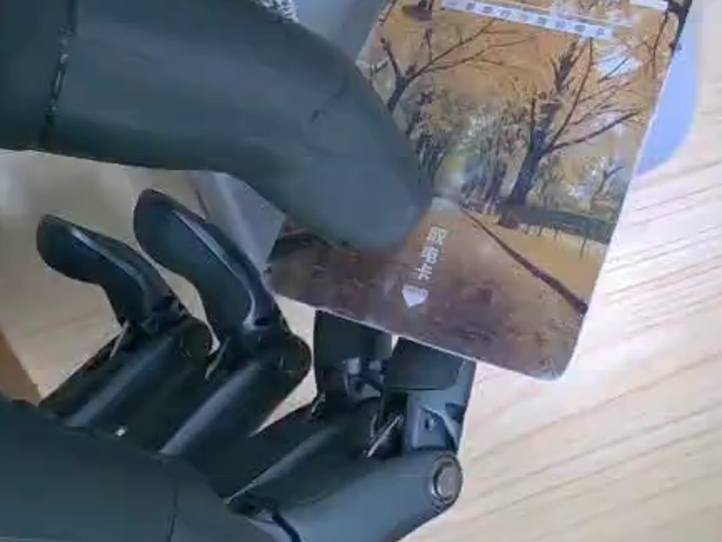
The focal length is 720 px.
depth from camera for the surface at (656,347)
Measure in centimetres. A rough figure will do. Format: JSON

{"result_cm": 23}

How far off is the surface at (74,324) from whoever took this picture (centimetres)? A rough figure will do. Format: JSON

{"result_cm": 21}

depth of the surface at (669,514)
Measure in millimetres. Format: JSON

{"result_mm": 260}

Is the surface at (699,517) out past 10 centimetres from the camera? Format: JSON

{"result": true}

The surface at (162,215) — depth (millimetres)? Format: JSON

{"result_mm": 152}

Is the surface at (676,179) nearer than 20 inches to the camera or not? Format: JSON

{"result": true}

